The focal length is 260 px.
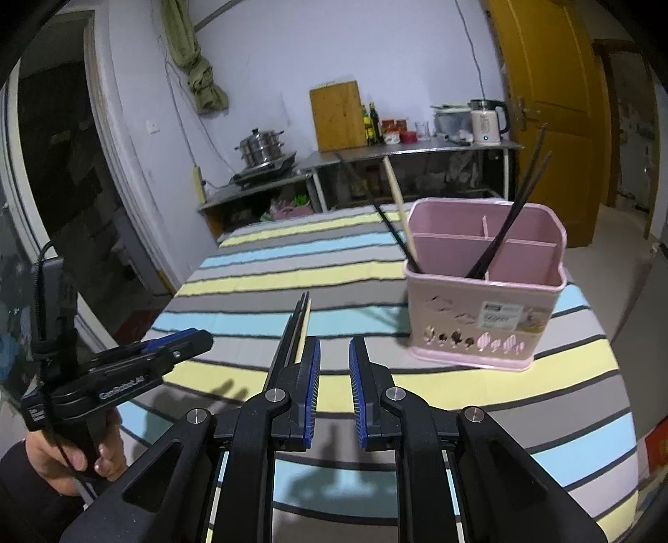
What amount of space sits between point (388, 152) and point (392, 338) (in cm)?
107.8

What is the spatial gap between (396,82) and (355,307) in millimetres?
1525

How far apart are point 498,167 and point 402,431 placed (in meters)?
1.608

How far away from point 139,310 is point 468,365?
101.03 inches

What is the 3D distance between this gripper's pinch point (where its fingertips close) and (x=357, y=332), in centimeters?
18.3

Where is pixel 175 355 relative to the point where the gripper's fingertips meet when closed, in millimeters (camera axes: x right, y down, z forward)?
(-118, 20, 31)

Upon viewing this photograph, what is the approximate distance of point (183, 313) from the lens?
43.8 centimetres

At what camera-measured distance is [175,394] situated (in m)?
0.284

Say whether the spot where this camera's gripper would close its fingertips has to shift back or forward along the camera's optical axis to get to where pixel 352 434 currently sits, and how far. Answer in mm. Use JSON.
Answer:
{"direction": "forward", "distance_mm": 77}

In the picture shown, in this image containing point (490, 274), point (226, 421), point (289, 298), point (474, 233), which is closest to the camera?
point (226, 421)

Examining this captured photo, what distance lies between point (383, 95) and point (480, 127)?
2.133ft

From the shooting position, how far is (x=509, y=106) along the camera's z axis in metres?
0.868

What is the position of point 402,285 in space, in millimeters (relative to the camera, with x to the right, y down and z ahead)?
(100, 7, 358)

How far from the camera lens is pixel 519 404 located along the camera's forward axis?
6.82 inches

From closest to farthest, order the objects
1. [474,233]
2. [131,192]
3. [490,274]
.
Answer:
[490,274] < [474,233] < [131,192]

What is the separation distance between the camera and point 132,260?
5.745 feet

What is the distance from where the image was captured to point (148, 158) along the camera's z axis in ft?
3.198

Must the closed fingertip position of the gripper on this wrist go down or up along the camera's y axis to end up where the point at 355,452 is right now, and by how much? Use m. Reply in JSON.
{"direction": "down", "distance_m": 0.116}

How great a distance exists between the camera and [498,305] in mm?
176

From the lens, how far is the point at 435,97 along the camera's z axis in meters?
1.186

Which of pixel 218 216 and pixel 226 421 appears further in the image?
pixel 218 216

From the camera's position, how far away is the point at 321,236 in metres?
0.548

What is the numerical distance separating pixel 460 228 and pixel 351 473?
0.848 ft

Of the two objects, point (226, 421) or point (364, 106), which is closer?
point (226, 421)

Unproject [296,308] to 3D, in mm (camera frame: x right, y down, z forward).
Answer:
(-52, 42, 372)

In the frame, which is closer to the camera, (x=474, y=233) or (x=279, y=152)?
(x=474, y=233)

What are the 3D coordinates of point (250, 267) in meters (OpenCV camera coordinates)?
(-0.169, -0.024, 0.512)
